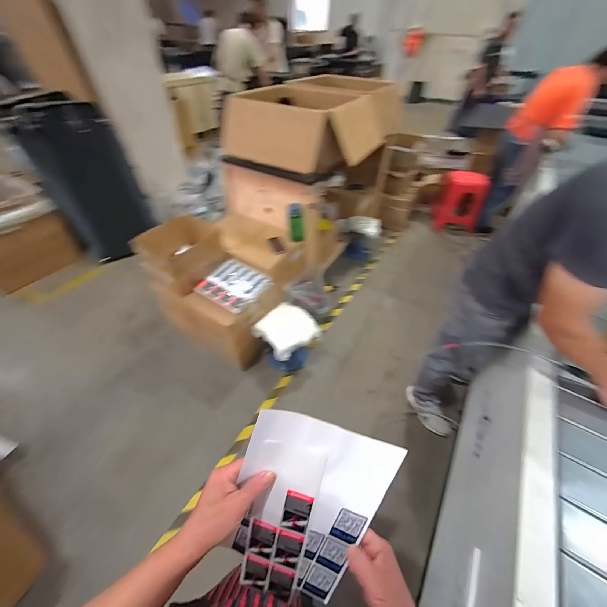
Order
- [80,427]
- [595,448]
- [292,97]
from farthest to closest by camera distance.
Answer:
[292,97] > [80,427] > [595,448]

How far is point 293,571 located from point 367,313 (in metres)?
1.849

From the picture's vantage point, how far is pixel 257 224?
1665 mm

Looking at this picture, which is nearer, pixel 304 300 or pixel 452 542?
pixel 452 542

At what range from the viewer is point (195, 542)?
294mm

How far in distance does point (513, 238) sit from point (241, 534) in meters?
0.891

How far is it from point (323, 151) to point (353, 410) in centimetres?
146.9

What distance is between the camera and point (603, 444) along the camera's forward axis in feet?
2.329

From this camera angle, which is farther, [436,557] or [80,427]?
[80,427]

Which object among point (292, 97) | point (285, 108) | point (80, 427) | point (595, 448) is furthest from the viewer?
point (292, 97)

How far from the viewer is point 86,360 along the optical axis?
1.540 meters

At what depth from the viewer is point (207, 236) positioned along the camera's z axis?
1.399m

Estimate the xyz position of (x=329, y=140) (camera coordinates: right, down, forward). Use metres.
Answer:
(0.126, -0.781, 1.297)

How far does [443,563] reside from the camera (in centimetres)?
71.9

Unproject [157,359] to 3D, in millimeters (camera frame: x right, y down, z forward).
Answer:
(-922, 354, 1709)

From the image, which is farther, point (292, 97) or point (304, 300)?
point (292, 97)

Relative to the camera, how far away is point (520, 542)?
521 mm

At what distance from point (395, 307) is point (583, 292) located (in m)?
1.581

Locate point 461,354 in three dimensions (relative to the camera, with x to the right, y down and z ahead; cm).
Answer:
(69.7, 22.4, 119.4)

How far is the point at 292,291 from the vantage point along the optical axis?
5.509ft

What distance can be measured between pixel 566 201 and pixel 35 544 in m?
1.991

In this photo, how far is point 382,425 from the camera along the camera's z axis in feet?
4.376

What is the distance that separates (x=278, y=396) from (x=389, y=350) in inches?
29.65
